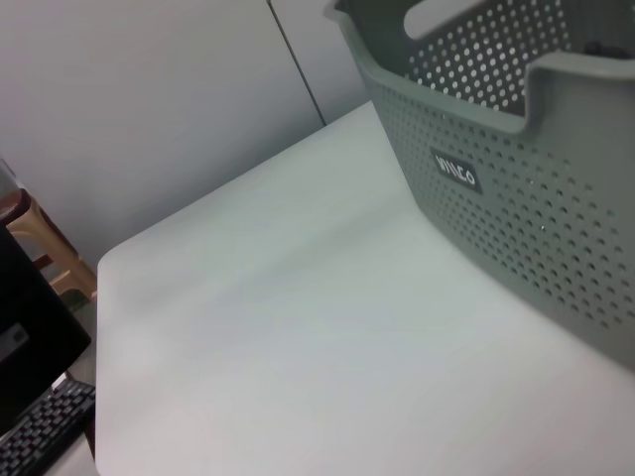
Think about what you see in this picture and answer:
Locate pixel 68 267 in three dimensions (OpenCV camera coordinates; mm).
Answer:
(-989, 99, 2357)

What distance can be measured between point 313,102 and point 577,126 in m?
0.64

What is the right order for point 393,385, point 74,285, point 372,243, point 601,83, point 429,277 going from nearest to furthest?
point 601,83 < point 393,385 < point 429,277 < point 372,243 < point 74,285

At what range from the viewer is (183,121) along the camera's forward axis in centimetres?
80.9

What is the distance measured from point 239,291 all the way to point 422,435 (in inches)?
10.30

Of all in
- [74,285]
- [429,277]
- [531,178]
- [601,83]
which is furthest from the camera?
[74,285]

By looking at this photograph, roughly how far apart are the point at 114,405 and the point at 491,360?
0.32 metres

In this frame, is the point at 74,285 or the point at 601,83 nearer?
the point at 601,83

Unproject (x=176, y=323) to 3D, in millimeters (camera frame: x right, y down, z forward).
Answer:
(-139, 78, 571)

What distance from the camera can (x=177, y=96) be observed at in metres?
0.79

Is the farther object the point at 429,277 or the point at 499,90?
the point at 499,90

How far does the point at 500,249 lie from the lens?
0.38m

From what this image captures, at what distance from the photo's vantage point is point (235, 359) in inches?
19.26

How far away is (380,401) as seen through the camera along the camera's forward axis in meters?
0.39

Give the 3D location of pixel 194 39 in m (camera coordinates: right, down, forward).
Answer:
(-0.163, -0.258, 0.768)

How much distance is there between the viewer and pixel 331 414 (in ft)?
1.31

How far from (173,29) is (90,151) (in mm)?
190

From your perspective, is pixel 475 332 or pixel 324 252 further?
pixel 324 252

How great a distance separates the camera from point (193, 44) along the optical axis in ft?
2.53

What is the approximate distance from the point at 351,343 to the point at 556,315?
0.15 metres

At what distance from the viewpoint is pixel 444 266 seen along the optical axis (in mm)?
469

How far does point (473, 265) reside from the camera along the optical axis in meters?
0.46

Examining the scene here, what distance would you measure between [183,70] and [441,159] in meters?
0.50
